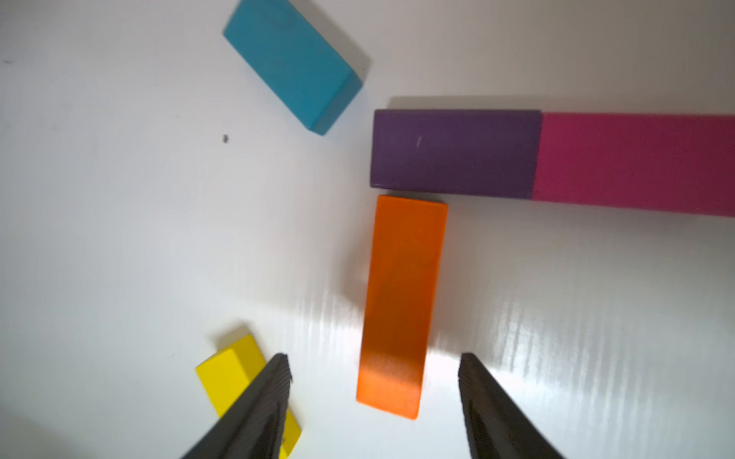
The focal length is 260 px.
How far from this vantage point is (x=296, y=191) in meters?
0.122

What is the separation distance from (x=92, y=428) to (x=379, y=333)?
8.45 inches

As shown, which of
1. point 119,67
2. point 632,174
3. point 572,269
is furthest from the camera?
point 119,67

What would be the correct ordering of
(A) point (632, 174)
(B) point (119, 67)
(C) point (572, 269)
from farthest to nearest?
(B) point (119, 67)
(C) point (572, 269)
(A) point (632, 174)

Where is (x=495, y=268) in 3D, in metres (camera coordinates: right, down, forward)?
(0.054, 0.016, 0.109)

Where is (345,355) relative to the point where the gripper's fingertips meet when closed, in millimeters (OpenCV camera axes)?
(-12, 8, 32)

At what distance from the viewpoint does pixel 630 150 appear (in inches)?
3.21

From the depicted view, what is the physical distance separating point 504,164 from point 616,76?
5.2cm

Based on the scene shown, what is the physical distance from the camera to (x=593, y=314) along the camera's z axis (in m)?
0.102

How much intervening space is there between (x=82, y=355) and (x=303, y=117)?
0.207 m

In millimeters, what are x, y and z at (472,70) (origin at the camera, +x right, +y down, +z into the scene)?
(42, -58, 102)

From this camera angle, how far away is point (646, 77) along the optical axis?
0.299 feet

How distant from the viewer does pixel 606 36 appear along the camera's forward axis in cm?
9.2

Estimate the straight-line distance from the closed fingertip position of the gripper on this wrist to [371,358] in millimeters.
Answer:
14

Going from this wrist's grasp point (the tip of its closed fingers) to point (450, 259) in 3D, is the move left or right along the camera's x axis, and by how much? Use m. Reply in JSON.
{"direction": "right", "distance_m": 0.036}

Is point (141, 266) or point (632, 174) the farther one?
point (141, 266)

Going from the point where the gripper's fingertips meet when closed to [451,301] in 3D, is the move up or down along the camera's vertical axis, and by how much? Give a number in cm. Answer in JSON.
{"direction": "up", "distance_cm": 2.0}

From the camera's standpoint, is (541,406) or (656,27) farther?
(541,406)

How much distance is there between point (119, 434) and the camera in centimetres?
16.6

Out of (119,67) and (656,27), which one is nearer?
(656,27)

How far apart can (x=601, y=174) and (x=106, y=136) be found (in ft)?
0.763

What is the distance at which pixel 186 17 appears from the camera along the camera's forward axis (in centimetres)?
12.7

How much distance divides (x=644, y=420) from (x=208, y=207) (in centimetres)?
21.0

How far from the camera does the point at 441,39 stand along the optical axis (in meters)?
0.103

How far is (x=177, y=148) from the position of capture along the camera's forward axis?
0.134m

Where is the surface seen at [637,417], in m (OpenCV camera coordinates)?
(0.107, 0.070, 0.102)

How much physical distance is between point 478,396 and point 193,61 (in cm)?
18.2
